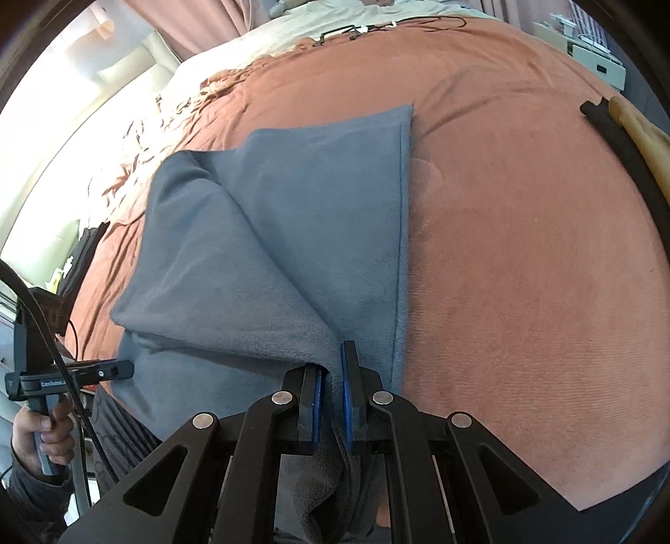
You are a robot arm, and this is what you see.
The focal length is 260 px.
What depth would a depth sensor at the camera report for the point at (x=108, y=322)? Answer: approx. 31.4 cm
